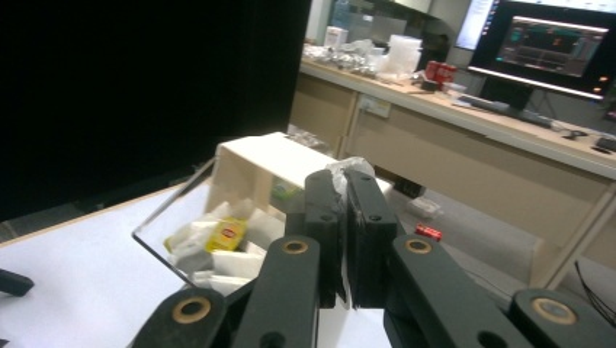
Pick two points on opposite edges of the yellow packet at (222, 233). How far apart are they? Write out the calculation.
True size ≈ 2.3 cm
Edges: (213, 229), (239, 242)
Size in pixels = √((239 - 213)² + (242 - 229)²) = 29 px
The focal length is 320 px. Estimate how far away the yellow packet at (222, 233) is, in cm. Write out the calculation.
Distance from the camera = focal length · true size / size in pixels = 320 · 2.3 / 29 = 25.4 cm
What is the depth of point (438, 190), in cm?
156.4
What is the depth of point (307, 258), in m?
0.067
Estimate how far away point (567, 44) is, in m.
1.429
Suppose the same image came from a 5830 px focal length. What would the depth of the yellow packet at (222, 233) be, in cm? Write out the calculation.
Distance from the camera = focal length · true size / size in pixels = 5830 · 2.3 / 29 = 462.4 cm
